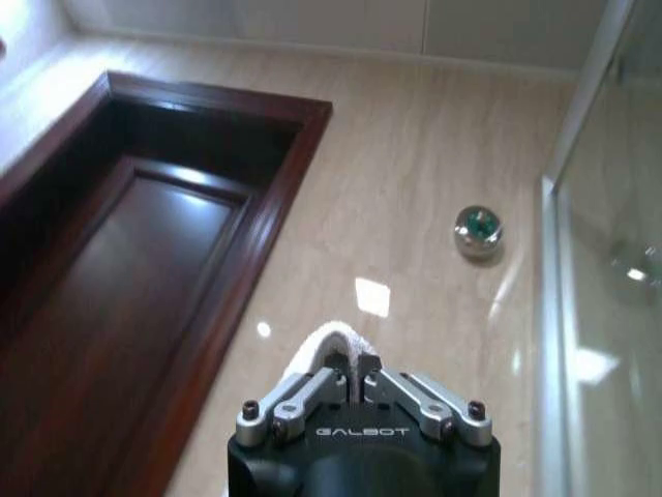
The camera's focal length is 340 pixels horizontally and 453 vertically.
<question>How far away from the viewer does the spot at x=101, y=172 sit (centimetres)?</question>
<answer>108.1</answer>
<question>How far off is the spot at x=129, y=413 from whoever took this picture (centimetres)?</question>
<answer>68.6</answer>
<question>Compared with the spot at x=97, y=99, is the spot at x=50, y=333 farther from the camera? True or false?</question>
<answer>false</answer>
